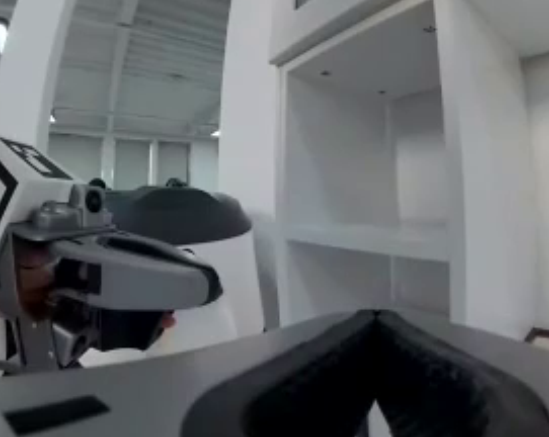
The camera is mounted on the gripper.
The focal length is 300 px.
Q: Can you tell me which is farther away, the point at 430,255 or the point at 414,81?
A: the point at 414,81
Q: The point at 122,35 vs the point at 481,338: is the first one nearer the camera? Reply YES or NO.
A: NO
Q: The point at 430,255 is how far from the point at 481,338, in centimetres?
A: roughly 17.6 cm
